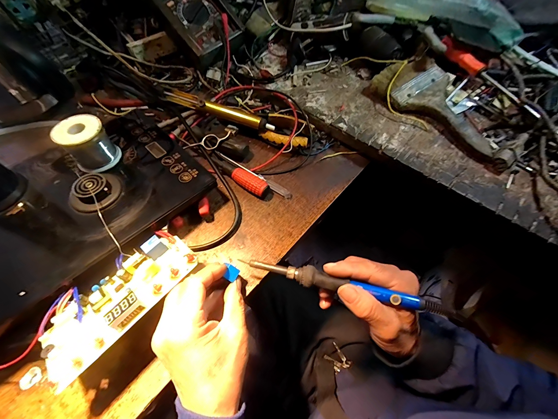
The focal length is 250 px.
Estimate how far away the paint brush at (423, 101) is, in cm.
36.8
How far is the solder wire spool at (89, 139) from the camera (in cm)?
30.6
